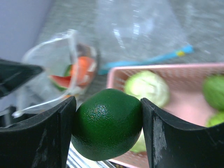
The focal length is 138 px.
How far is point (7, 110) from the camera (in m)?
0.415
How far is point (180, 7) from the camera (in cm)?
36.6
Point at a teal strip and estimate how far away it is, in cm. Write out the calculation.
Position in the image: (150, 59)
Edge pixels: (99, 70), (193, 49)
Span in the image = √((193 - 99)² + (70 - 49)²) = 96 px
Real span ≈ 26.9 cm
Depth = focal length · real span / span in the image = 138 · 26.9 / 96 = 38.7 cm
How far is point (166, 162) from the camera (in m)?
0.081
